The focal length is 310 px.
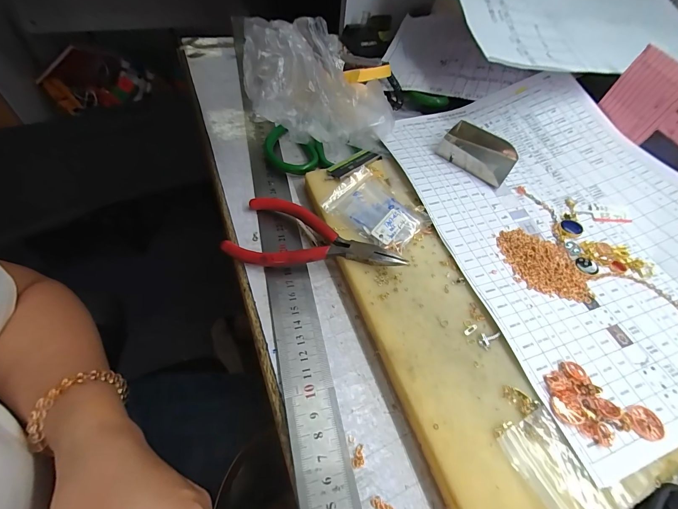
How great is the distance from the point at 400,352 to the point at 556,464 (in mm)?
90

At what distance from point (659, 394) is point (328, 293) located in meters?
0.202

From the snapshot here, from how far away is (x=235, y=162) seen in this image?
0.279 m

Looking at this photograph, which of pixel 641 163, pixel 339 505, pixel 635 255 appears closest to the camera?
pixel 339 505

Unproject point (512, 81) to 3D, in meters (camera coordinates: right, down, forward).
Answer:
(0.180, -0.179, 0.325)

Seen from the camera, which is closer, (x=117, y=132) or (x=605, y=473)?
(x=605, y=473)

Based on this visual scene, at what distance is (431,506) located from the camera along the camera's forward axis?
156 millimetres

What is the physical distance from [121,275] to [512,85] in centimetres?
116.4

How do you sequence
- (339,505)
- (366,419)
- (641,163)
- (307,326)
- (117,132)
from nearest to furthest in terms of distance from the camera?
1. (339,505)
2. (366,419)
3. (307,326)
4. (641,163)
5. (117,132)

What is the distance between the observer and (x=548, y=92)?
30.9cm

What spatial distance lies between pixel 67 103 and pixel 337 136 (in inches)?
66.62

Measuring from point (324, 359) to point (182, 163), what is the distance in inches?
47.69

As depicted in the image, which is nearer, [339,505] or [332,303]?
[339,505]

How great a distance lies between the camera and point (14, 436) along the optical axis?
20.6cm

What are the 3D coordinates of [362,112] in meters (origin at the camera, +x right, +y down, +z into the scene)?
(0.019, -0.116, 0.257)

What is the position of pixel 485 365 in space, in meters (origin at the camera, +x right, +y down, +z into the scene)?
(0.085, 0.064, 0.182)

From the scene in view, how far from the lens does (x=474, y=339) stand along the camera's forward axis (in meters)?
0.190

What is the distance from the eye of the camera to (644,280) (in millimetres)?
226

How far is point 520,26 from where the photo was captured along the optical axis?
29.9 cm

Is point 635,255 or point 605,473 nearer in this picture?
point 605,473

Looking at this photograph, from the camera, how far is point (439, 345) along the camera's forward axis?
186 millimetres

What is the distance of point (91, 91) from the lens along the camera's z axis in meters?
1.453
